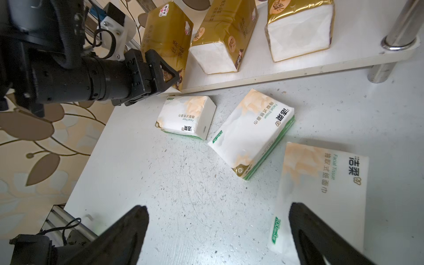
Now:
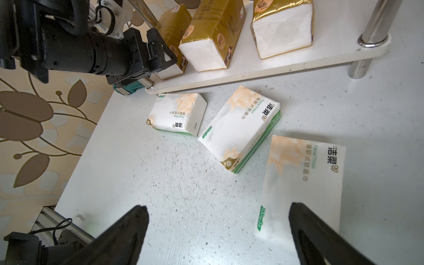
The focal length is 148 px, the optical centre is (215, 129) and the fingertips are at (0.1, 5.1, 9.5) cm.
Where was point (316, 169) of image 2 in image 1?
[336, 180]
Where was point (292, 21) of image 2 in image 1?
[310, 23]
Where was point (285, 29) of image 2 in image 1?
[302, 32]
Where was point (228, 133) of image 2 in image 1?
[239, 139]
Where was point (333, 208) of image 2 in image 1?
[355, 224]
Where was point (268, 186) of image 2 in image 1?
[283, 196]
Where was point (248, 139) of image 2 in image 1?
[260, 145]
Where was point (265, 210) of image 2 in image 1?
[280, 222]
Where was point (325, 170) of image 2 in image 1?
[346, 182]
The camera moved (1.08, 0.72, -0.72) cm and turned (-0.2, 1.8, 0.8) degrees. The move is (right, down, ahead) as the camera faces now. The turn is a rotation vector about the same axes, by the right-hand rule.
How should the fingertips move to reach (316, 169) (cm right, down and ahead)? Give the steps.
Same point in image 1: (336, 180)
Lens distortion: small
Corrected for the turn = (336, 180) rotated by (0.2, -1.8, -0.8) degrees = (329, 177)
Disparity in x = 329 - 316 = 13 px
Pixels from centre = 329 - 215 = 114 px
Depth = (focal length * move right - pixels from centre * move ahead) / disparity = (148 * 1.08 - 114 * (-0.72)) / 13 = (159.84 - (-82.08)) / 13 = 241.92 / 13 = 18.6 cm
Right of the camera: about 12.7 cm
Down from the camera: about 4.7 cm
Offset = (right, down, depth) - fingertips = (12.7, 4.7, 18.6) - (0.1, 5.1, 9.5) = (12.6, -0.4, 9.1) cm
Would closing now pinch that exact spot? no
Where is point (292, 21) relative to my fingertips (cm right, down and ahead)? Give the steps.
Same point in image 1: (310, 23)
Lens distortion: small
Corrected for the turn = (310, 23) rotated by (0.2, -1.8, -0.8) degrees = (302, 23)
Disparity in x = 302 - 292 = 10 px
Pixels from centre = 302 - 215 = 87 px
Depth = (focal length * move right - pixels from centre * move ahead) / disparity = (148 * 1.08 - 87 * (-0.72)) / 10 = (159.84 - (-62.64)) / 10 = 222.48 / 10 = 22.2 cm
Right of the camera: about 11.6 cm
Down from the camera: about -15.1 cm
Offset = (right, down, depth) - fingertips = (11.6, -15.1, 22.2) - (0.1, 5.1, 9.5) = (11.5, -20.2, 12.7) cm
Would closing now pinch that exact spot? no
